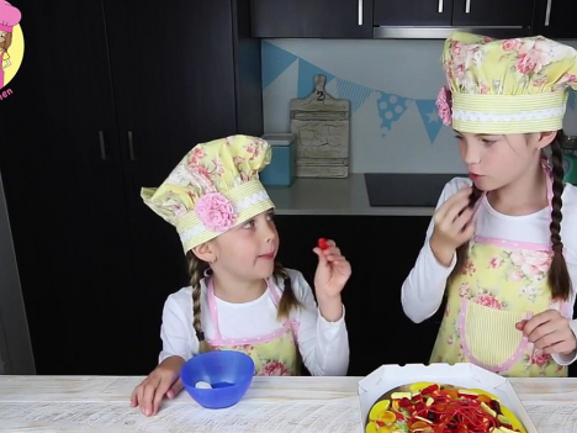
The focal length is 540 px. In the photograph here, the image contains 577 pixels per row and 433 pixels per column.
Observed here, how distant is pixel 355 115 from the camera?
2.24 meters

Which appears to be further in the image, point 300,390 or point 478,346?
point 478,346

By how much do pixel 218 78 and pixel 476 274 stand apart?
113 centimetres

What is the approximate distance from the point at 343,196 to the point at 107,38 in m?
0.96

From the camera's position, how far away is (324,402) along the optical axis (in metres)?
0.85

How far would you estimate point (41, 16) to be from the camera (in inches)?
70.8

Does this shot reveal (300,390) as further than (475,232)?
No

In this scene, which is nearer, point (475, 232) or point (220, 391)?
point (220, 391)

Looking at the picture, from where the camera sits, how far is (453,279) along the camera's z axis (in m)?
1.12

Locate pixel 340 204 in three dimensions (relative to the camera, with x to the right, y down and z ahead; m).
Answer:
(0.19, -0.04, 1.89)

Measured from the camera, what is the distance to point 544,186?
1.04m

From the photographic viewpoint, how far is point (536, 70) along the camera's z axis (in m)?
0.85

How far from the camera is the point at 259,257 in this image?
39.7 inches

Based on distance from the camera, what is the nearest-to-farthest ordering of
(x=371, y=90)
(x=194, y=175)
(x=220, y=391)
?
(x=220, y=391), (x=194, y=175), (x=371, y=90)

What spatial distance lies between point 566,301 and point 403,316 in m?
0.91

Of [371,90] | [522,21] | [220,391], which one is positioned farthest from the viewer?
[371,90]

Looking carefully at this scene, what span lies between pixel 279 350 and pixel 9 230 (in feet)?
4.71

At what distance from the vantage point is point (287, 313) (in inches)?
44.3

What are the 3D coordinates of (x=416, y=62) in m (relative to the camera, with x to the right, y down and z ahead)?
(0.52, -0.63, 2.16)

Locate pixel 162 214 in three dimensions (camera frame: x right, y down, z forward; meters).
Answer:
(-0.23, 0.00, 1.02)

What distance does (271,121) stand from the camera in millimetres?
2283

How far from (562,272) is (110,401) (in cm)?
84

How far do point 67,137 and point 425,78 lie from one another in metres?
1.38
